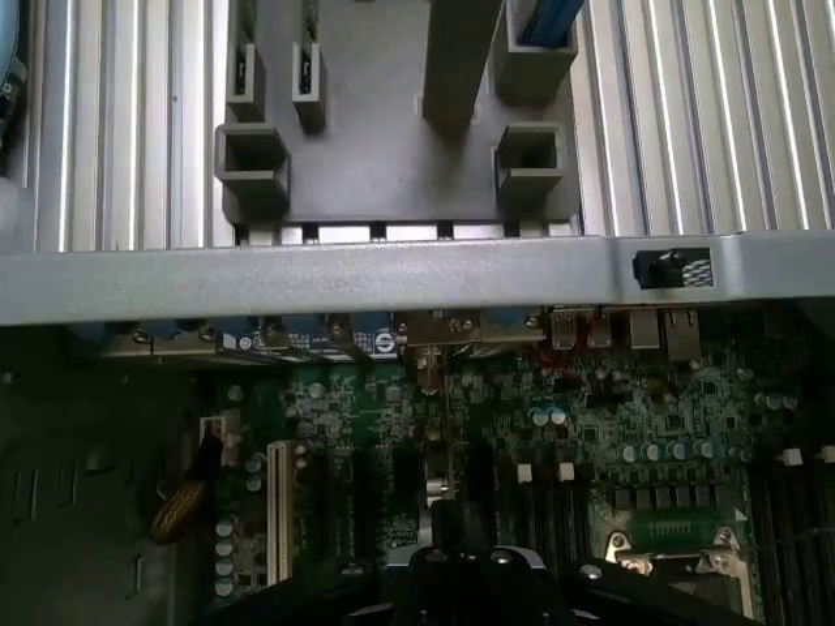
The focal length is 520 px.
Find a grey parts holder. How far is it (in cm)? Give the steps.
Pixel: (529, 159)
Edge pixels: (529, 123), (529, 211)
Size in pixels = 211 - 123 = 88 px
True size ~ 5.1 cm
Depth = focal length * true size / size in pixels = 520 * 5.1 / 88 = 30.1 cm
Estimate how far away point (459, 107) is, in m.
0.29
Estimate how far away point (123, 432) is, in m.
0.19
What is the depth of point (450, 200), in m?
0.30
